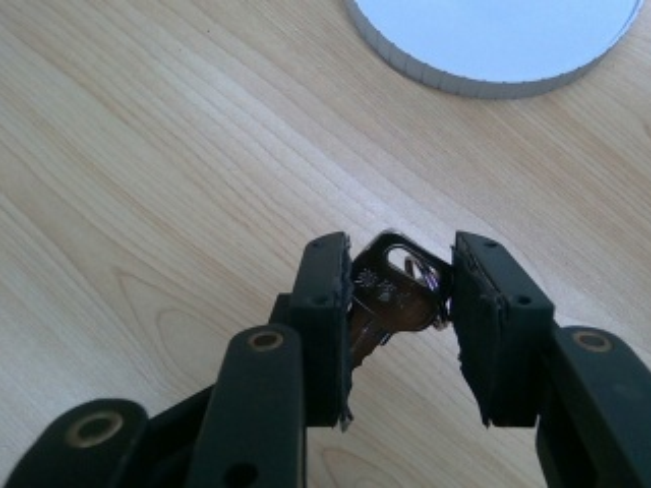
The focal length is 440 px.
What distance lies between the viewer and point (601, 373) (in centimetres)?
5.9

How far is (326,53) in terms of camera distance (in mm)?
239

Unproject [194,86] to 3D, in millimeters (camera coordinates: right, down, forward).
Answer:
(-69, -84, 240)

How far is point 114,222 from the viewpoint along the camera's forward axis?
0.23m

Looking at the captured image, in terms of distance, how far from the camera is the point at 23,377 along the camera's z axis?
216mm

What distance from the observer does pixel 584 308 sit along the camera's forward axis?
203 mm

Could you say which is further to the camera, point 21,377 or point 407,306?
point 21,377

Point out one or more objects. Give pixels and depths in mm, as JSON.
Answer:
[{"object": "small metal key", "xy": [391, 297], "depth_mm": 97}]

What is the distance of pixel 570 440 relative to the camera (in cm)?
6.3

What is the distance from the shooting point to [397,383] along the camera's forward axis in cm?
20.3

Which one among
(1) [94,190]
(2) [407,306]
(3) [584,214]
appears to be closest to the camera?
(2) [407,306]

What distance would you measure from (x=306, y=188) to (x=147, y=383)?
0.388 ft

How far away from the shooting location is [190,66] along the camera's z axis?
24.3 centimetres

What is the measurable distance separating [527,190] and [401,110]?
0.252 feet

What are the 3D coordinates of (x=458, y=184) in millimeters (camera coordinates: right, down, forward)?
(68, -31, 220)

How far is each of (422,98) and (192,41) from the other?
12.8 cm

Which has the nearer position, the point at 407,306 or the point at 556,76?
the point at 407,306

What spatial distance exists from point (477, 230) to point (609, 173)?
7.7 cm
